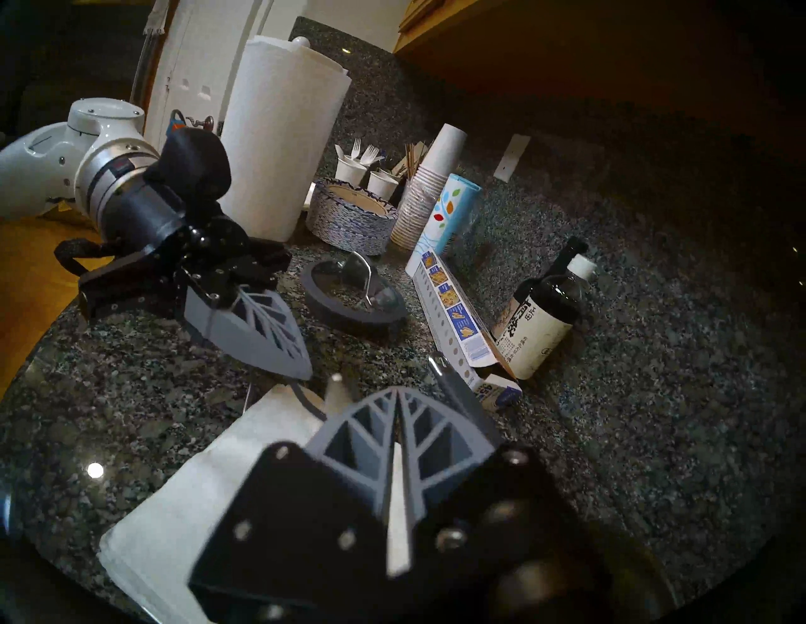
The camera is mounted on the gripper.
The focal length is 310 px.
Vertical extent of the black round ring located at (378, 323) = 34 mm.
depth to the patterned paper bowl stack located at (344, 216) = 546 mm.
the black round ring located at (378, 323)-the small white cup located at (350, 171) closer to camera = The black round ring.
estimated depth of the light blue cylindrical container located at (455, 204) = 551 mm.
